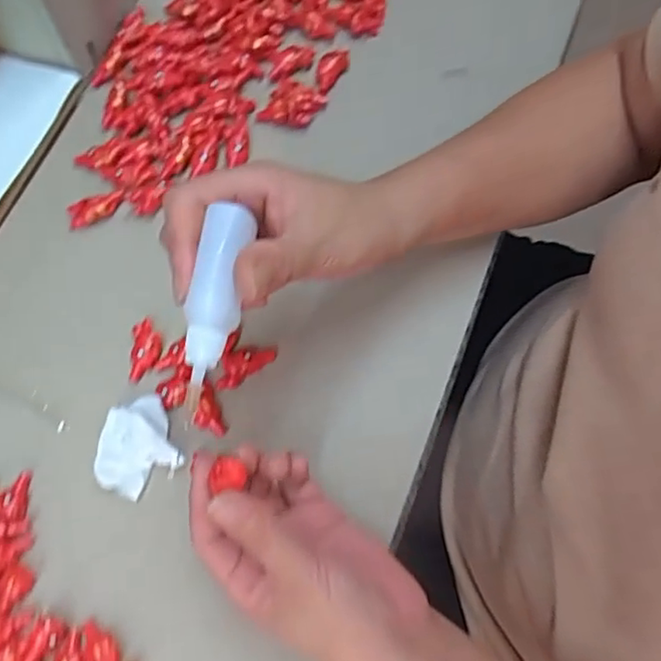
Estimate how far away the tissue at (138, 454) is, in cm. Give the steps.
Edge pixels: (109, 410), (142, 494)
Physical size ≈ 5.1 cm
Apparent size = √((142 − 109)² + (494 − 410)²) = 90 px
Focal length ≈ 620 px
Depth = focal length × physical size / apparent size = 620 × 5.1 / 90 = 35.1 cm
